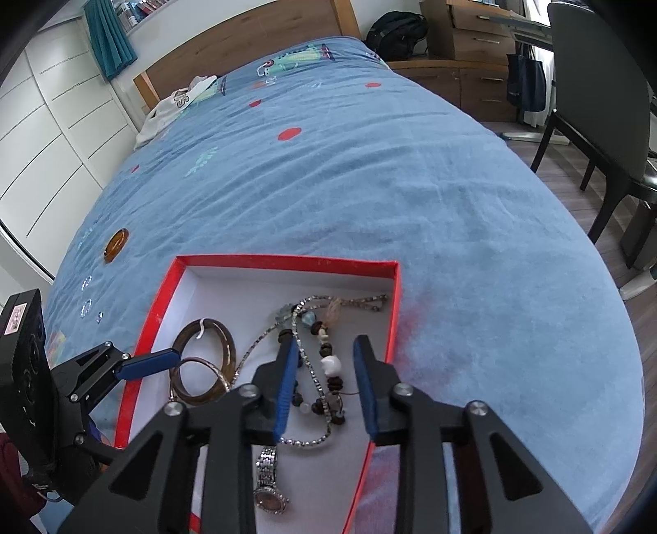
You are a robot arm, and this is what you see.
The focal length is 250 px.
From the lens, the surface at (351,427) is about 13.2cm away.
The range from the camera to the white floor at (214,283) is 22.5cm.
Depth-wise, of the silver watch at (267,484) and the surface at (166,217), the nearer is the silver watch at (267,484).
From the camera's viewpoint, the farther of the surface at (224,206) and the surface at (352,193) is the surface at (224,206).
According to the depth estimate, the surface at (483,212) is 18.1cm from the camera.
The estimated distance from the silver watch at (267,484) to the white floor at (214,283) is 18.0cm.
